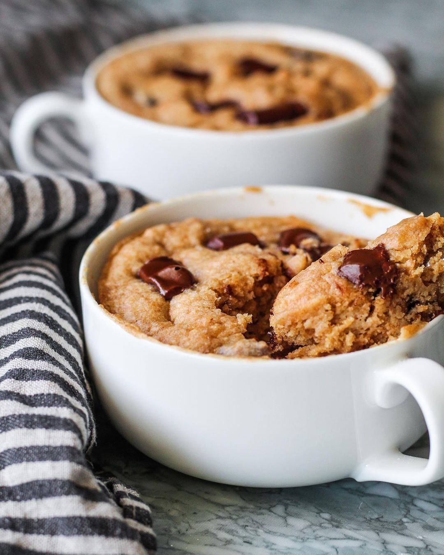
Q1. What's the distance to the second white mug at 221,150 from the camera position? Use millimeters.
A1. Approximately 361 mm.

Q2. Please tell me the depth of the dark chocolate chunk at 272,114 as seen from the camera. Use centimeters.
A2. The camera is 38 cm from the dark chocolate chunk at 272,114.

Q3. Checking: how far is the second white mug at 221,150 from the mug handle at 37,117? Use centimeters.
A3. 8 cm or so.

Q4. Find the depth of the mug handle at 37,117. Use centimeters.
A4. Depth: 40 cm.

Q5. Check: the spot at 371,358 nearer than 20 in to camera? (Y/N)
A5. Y

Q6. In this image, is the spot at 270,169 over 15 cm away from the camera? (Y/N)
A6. Y

